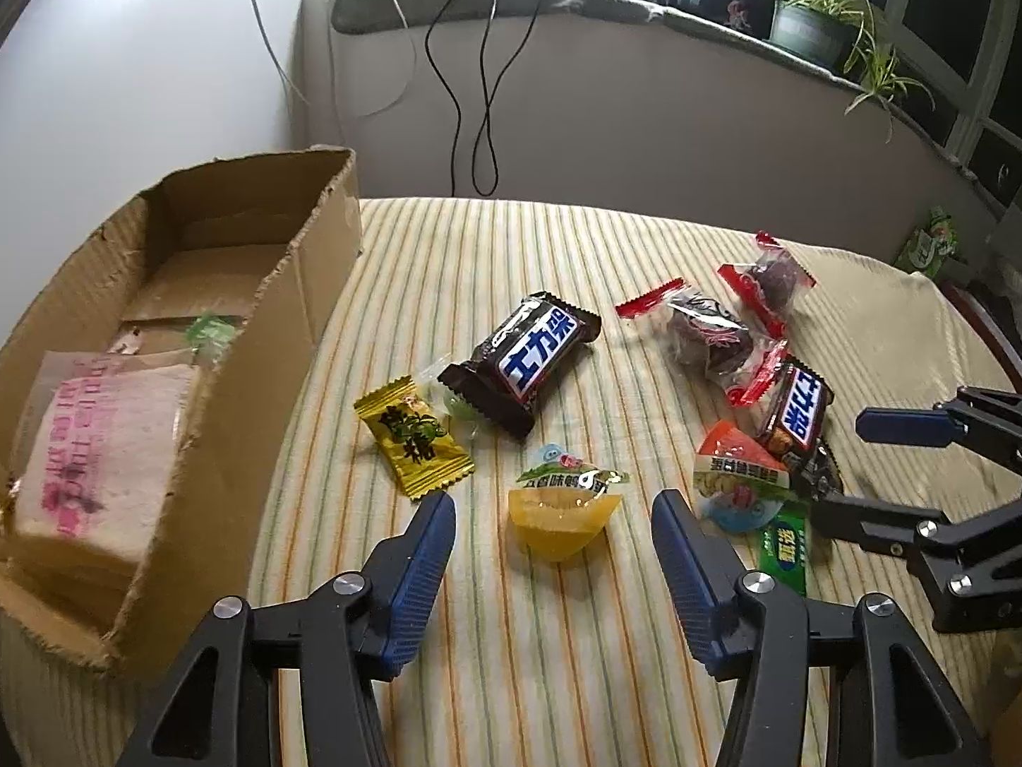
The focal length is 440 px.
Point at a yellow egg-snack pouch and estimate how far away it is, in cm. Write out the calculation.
Position in the image: (563, 502)
Edges: (531, 549), (585, 462)
Apparent span = sqrt((585 - 531)^2 + (549 - 462)^2) = 102 px
Actual span ≈ 3.5 cm
Distance = focal length * actual span / apparent span = 440 * 3.5 / 102 = 15.1 cm
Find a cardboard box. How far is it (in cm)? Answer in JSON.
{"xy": [253, 237], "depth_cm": 22.4}
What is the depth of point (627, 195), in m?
0.620
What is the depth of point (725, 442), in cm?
16.1
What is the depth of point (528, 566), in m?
0.136
